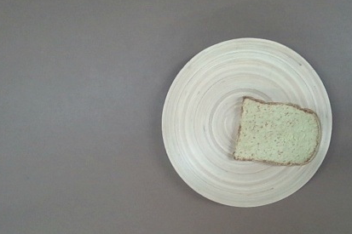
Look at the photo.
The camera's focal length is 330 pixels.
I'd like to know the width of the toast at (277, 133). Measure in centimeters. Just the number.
14.3

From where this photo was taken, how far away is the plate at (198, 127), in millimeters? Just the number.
618

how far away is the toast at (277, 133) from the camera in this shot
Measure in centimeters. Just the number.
59.3

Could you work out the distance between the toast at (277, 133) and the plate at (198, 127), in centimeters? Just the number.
14.5

